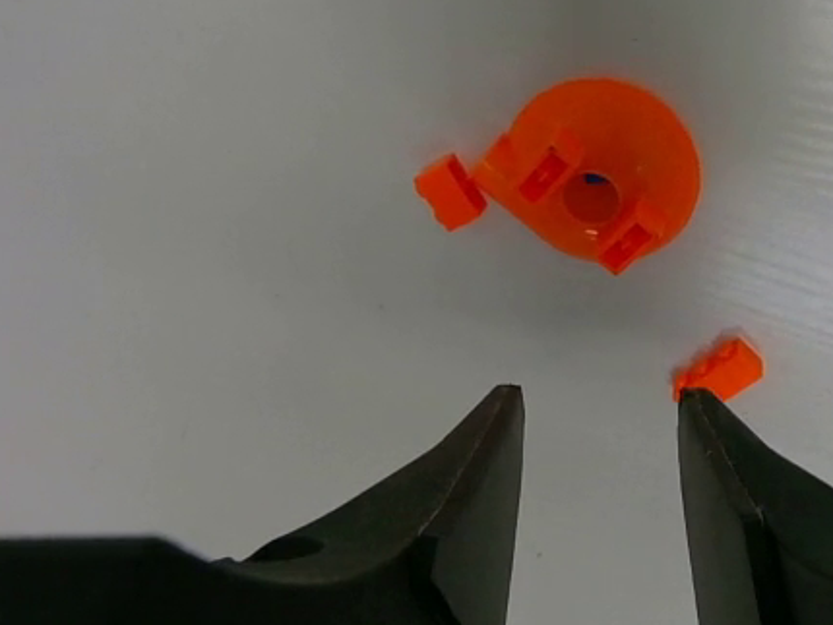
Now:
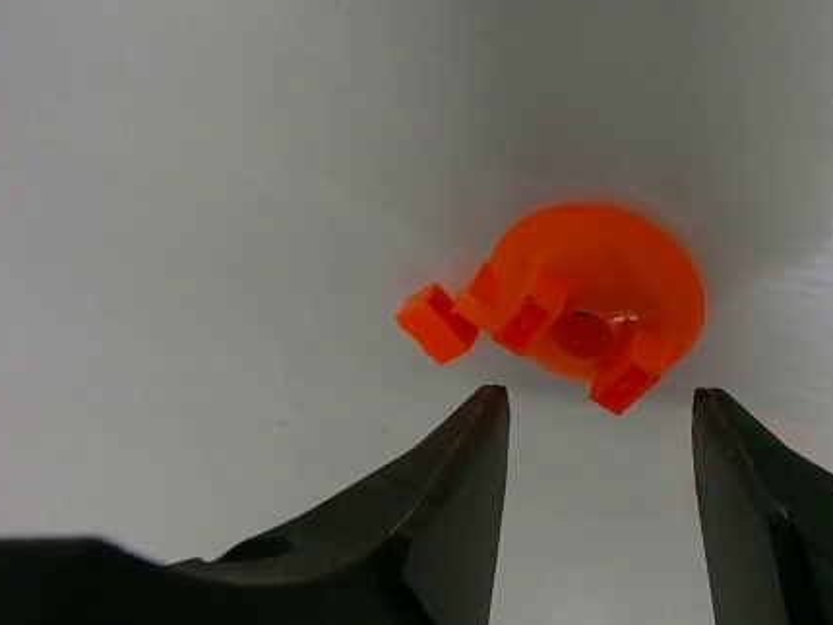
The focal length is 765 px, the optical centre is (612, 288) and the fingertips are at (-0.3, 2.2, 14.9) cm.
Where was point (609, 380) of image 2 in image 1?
[611, 240]
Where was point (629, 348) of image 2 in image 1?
[632, 211]
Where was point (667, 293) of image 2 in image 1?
[670, 162]
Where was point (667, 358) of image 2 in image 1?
[665, 225]
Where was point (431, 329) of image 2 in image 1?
[444, 196]
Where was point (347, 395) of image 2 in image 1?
[351, 266]
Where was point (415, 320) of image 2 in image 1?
[430, 185]
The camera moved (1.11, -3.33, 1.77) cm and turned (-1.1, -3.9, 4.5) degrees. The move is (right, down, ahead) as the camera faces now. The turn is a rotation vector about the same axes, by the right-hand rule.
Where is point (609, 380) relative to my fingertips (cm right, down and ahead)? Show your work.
Match in image 1: (611, 240)
Lens distortion: small
Corrected for the turn = (611, 240) rotated by (1.1, 3.9, -4.5) degrees = (659, 223)
Shift in y = 223 - 380 = -157 px
Pixels from centre = 223 - 288 = -65 px
Depth = (focal length * move down - pixels from centre * move ahead) / shift = (765 * (-3.33) - (-65) * 1.77) / (-157) = (-2547.45 - (-115.05)) / (-157) = -2432.4 / (-157) = 15.5 cm
Right of the camera = (x - centre x) * depth / focal length = (609 - 612) * 15.5 / 765 = -0.1 cm
Down from the camera = (y - centre y) * depth / focal length = (380 - 288) * 15.5 / 765 = 1.9 cm
Offset = (right, down, depth) - fingertips = (-0.1, 1.9, 15.5) - (-0.3, 2.2, 14.9) = (0.2, -0.3, 0.6) cm
Between the fingers? maybe
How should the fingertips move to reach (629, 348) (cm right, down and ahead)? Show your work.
Match in image 1: (632, 211)
Lens distortion: small
Corrected for the turn = (632, 211) rotated by (1.1, 3.9, -4.5) degrees = (678, 192)
Shift in y = 192 - 348 = -156 px
Pixels from centre = 192 - 288 = -96 px
Depth = (focal length * move down - pixels from centre * move ahead) / shift = (765 * (-3.33) - (-96) * 1.77) / (-156) = (-2547.45 - (-169.92)) / (-156) = -2377.53 / (-156) = 15.2 cm
Right of the camera = (x - centre x) * depth / focal length = (629 - 612) * 15.2 / 765 = 0.3 cm
Down from the camera = (y - centre y) * depth / focal length = (348 - 288) * 15.2 / 765 = 1.2 cm
Offset = (right, down, depth) - fingertips = (0.3, 1.2, 15.2) - (-0.3, 2.2, 14.9) = (0.6, -1.0, 0.3) cm
Between the fingers? maybe
